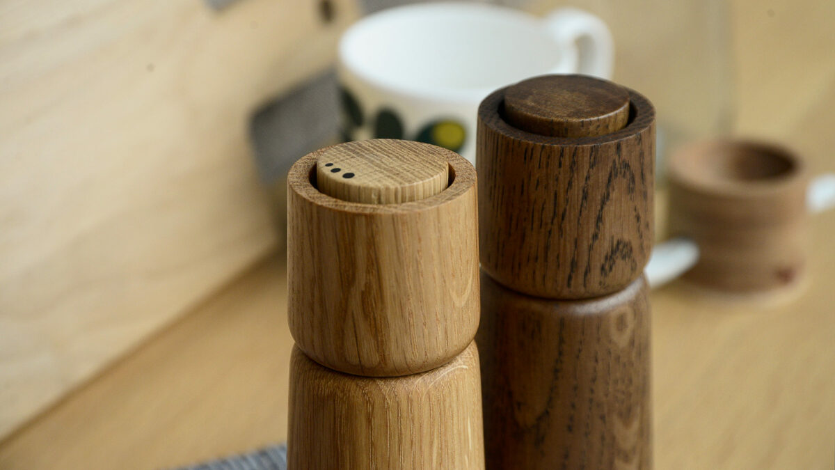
Camera distance of the dark wooden lid @ column 566, row 105, in m? Reply in plain English.

Estimated at 0.398 m.

how long the dark wooden lid @ column 566, row 105 in real life
Report lengths in m. Reply in plain English.

Looks like 0.039 m.

